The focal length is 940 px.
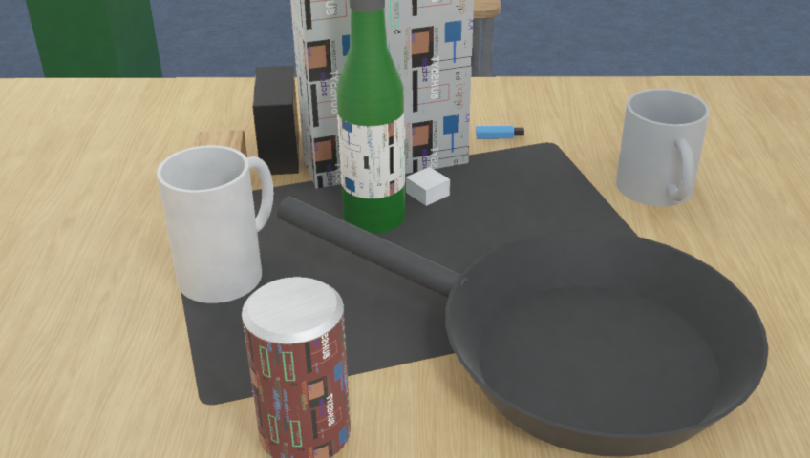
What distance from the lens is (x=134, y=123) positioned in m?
1.08

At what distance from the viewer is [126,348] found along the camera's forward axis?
76.0 centimetres

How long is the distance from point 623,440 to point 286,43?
2777mm

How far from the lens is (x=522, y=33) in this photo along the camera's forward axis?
10.750 ft

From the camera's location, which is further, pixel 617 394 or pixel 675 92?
pixel 675 92

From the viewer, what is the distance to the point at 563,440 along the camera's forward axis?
64.9cm

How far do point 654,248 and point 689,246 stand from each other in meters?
0.09

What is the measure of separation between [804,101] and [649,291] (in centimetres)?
45.3

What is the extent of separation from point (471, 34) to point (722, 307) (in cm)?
35.4

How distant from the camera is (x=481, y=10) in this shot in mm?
2257

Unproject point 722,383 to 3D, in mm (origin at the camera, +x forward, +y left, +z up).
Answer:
(710, -240, -117)

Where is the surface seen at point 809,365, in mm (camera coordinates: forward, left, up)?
(736, -317, -107)

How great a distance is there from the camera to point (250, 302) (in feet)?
2.01

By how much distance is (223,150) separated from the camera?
0.80 m

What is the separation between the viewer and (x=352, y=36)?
31.42 inches

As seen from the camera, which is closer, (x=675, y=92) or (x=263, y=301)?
(x=263, y=301)

